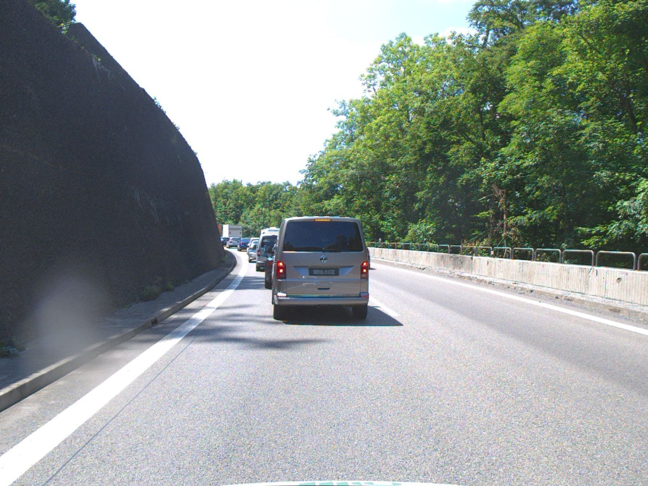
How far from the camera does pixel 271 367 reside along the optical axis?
25.6ft

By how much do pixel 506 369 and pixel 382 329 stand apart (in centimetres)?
364

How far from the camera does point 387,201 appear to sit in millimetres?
62513

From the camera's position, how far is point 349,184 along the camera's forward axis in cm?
7703

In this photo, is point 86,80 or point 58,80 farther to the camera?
point 86,80

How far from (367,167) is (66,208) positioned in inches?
2224

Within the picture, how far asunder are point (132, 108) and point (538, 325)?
45.8 feet

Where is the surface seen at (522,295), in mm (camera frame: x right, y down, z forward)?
(5512, 1393, 18212)

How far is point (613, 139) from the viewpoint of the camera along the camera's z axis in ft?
97.7

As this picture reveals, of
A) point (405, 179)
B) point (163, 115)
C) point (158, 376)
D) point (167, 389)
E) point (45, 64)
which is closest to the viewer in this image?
point (167, 389)

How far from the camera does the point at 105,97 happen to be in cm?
1667

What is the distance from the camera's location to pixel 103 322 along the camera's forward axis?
10.9 metres

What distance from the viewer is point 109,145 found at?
15.7 meters

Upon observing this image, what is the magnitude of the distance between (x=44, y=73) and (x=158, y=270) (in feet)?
21.2

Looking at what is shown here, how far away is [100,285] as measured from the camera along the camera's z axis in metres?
12.1

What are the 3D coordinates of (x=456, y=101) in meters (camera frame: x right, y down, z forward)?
(8.15, -8.25, 40.23)

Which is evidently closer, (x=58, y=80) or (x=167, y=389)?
(x=167, y=389)

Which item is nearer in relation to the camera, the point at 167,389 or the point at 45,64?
the point at 167,389

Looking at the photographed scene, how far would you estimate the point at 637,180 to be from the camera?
25.3m

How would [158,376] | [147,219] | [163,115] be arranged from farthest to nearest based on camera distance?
[163,115], [147,219], [158,376]

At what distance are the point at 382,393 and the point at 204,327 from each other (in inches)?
212

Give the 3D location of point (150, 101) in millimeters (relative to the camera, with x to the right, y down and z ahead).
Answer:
(-6548, -5087, 24481)

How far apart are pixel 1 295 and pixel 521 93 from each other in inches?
918
